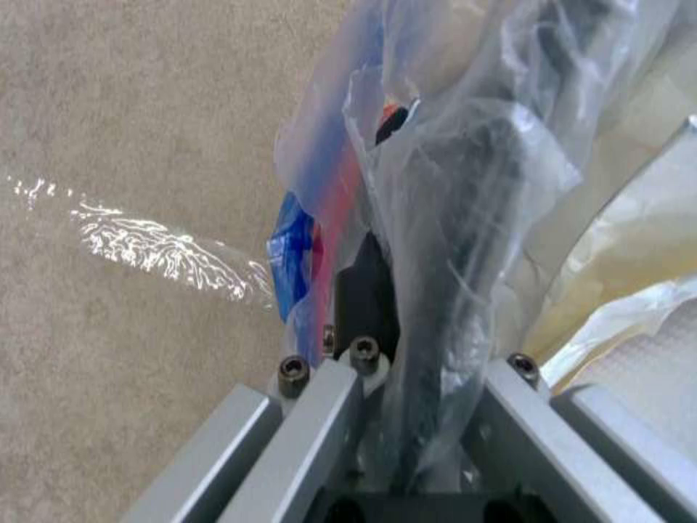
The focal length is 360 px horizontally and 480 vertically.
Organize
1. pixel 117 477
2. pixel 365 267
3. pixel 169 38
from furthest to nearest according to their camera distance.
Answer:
pixel 169 38
pixel 117 477
pixel 365 267

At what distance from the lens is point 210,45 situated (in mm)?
419

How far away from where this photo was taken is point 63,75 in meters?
0.378

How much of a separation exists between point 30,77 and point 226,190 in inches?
8.47

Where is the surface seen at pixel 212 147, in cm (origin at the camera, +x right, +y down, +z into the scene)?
(-15.6, -9.9, 40.6)

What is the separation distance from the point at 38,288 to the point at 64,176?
89 millimetres

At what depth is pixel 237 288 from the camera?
0.395 m

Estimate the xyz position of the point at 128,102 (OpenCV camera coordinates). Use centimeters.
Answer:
(-24.4, -13.3, 39.1)

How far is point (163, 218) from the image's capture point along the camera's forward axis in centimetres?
38.5

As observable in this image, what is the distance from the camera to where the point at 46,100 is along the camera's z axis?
1.217 ft

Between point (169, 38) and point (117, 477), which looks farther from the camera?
point (169, 38)

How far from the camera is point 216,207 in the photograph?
0.400 m

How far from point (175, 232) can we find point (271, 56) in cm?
19.7

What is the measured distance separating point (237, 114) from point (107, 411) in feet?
0.902

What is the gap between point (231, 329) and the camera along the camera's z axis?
0.389 m

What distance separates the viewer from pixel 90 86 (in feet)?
1.256

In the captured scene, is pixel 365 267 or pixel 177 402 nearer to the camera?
pixel 365 267
